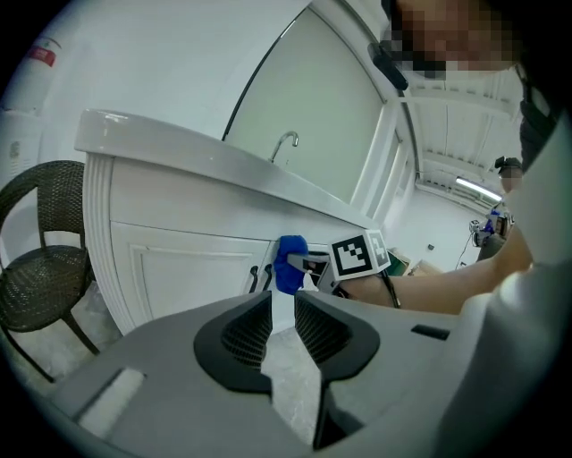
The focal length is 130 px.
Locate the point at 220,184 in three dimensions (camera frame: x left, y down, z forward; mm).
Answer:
(101, -64, 190)

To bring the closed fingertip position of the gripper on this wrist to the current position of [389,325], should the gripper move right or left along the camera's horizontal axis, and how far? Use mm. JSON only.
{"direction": "right", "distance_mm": 46}

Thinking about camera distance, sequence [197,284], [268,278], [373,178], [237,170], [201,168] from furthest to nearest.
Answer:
1. [373,178]
2. [268,278]
3. [197,284]
4. [237,170]
5. [201,168]

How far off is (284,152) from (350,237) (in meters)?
0.959

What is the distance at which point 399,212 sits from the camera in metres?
2.896

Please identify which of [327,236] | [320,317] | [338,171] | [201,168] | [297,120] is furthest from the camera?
[338,171]

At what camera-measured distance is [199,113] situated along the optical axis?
44.9 cm

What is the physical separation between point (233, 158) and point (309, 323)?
0.644 feet

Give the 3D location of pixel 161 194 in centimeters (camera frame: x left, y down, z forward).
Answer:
(17.4, -4.4, 14.6)

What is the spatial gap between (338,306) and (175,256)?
24.7 cm

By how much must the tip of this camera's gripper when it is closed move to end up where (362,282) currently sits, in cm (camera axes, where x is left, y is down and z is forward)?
(-11.2, 3.5, 7.6)

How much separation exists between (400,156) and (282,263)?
3.422 meters

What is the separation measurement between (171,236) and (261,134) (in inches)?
35.18

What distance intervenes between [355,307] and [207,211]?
0.221m

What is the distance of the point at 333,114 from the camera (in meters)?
1.029

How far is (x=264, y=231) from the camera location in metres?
0.274

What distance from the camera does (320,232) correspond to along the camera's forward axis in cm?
38.6

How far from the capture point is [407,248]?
2.986 meters

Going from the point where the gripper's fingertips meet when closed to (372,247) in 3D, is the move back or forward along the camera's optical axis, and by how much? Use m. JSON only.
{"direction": "forward", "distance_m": 0.064}

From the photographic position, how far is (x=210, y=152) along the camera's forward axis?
0.140m

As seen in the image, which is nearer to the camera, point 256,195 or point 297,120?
point 256,195

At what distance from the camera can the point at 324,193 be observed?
0.292m

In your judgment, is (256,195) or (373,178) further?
(373,178)

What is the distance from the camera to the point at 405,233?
9.826 ft

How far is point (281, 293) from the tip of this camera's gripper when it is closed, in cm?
34.7

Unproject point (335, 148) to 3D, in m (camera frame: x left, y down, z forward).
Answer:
(-0.506, -0.786, 1.217)
